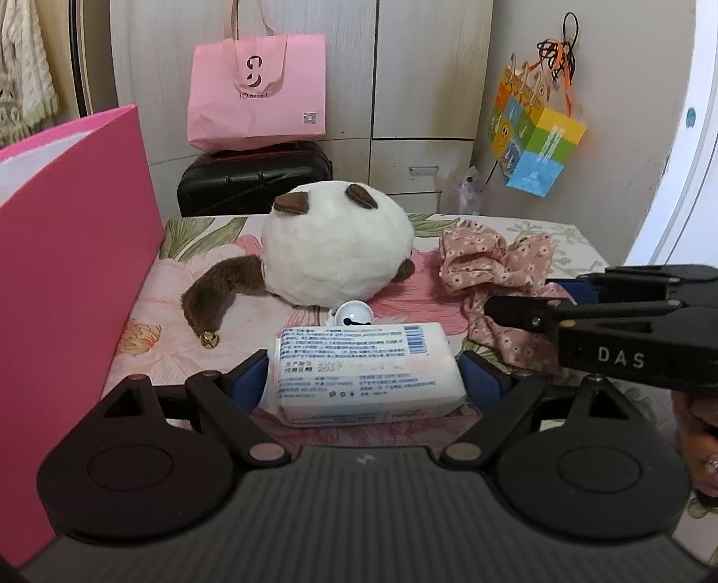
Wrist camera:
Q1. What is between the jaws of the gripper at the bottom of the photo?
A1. A small packet with printed text

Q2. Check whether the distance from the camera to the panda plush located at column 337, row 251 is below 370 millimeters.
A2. yep

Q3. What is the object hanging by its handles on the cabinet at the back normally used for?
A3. Carrying things

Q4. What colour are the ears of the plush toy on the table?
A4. The plush toy's ears are brown.

